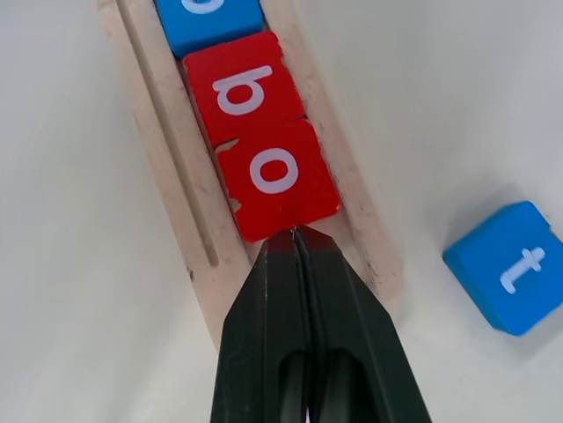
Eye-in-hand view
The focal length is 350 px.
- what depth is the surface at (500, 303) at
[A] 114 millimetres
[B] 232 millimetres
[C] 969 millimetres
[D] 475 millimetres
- [A] 114 millimetres
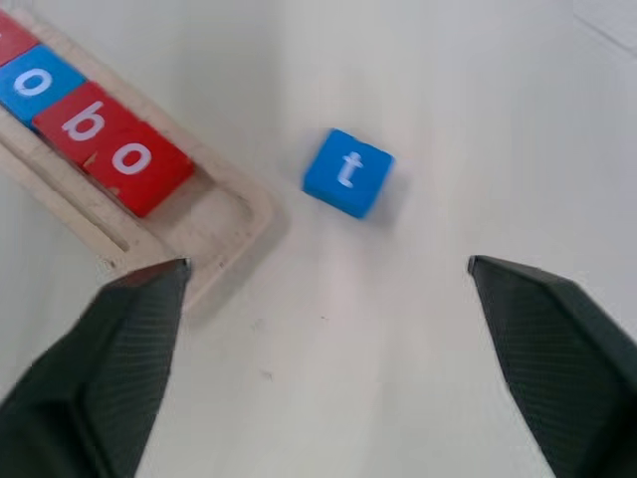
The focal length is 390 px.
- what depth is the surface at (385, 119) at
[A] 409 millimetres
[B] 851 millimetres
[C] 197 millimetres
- [C] 197 millimetres
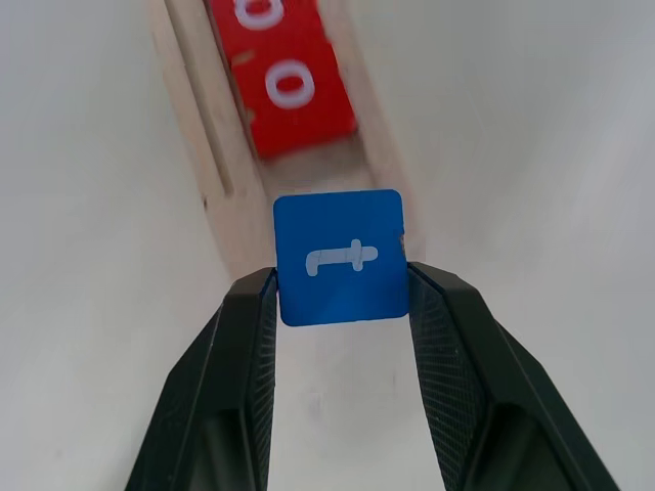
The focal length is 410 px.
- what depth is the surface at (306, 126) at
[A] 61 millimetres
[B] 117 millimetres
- [B] 117 millimetres
